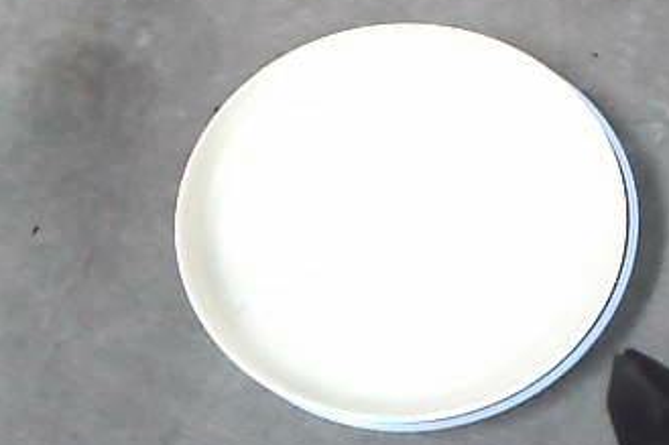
width of the white plate at (397,216)?
Answer:
21.5 centimetres
Estimate the camera's range to the white plate at (397,216).
Answer:
44.4 centimetres
